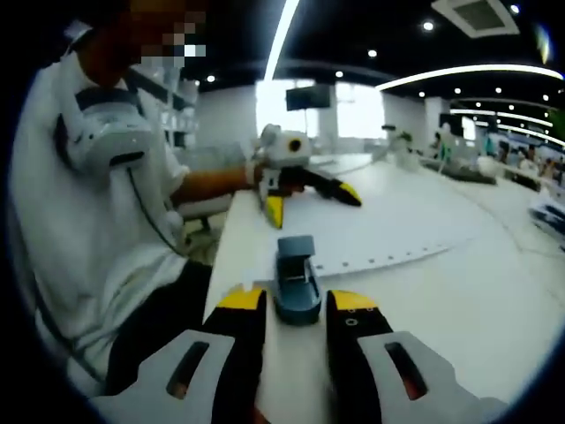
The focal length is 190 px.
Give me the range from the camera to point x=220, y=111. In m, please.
Roughly 3.994 m from the viewpoint.
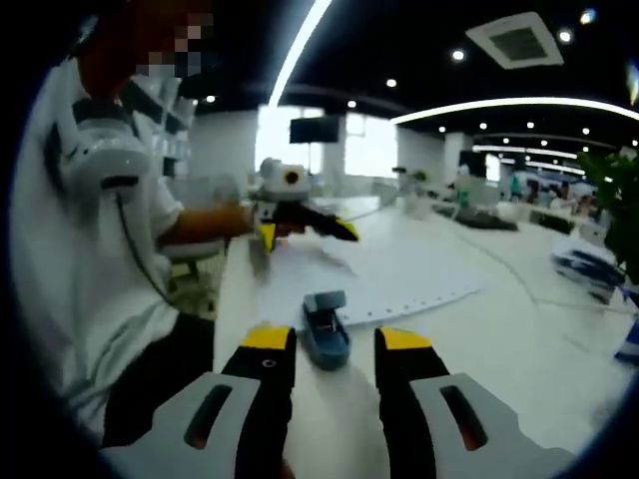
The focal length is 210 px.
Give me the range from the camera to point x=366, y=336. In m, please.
Roughly 0.165 m from the viewpoint.
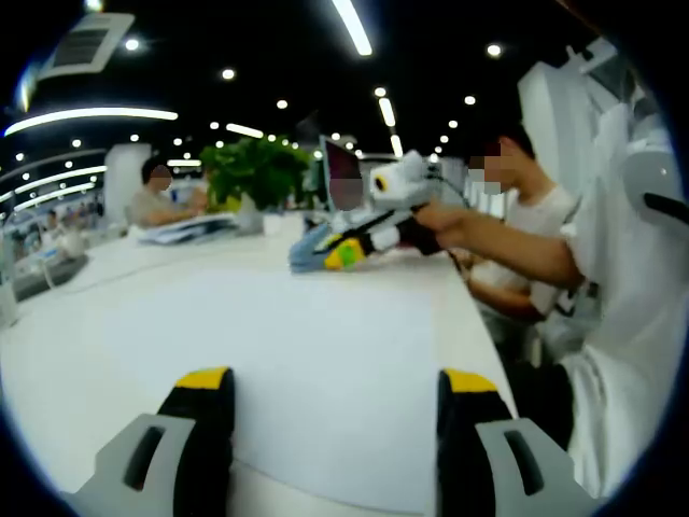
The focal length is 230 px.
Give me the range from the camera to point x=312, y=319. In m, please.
Roughly 0.185 m from the viewpoint.
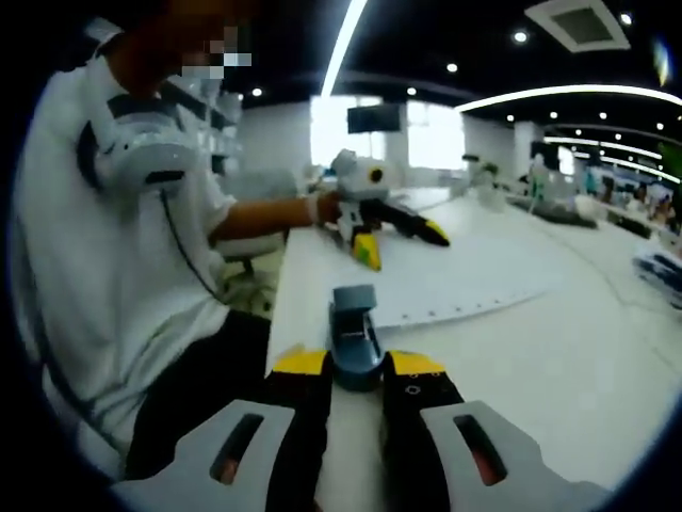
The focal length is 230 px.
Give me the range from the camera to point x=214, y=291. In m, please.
Roughly 0.385 m from the viewpoint.
